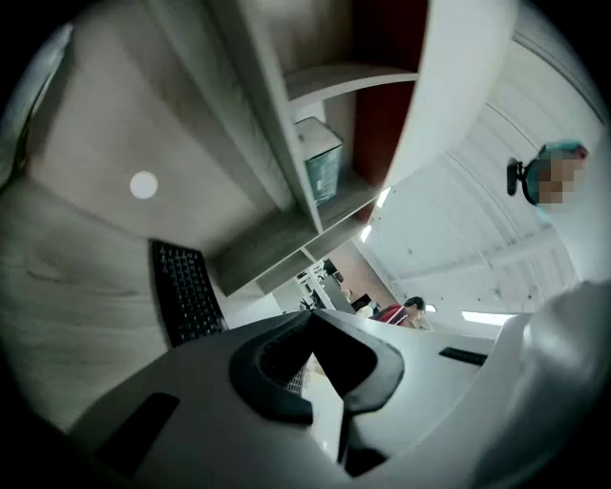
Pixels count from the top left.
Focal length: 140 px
Can you tell if the spot at (183, 311) is more than 20 inches away from the camera?
[1] Yes
[2] No

[2] No

Can you tell if the spot at (285, 139) is more than 2 inches away from the camera?
[1] No
[2] Yes

[2] Yes

Can you tell if the spot at (192, 180) is more than 19 inches away from the camera?
[1] No
[2] Yes

[1] No

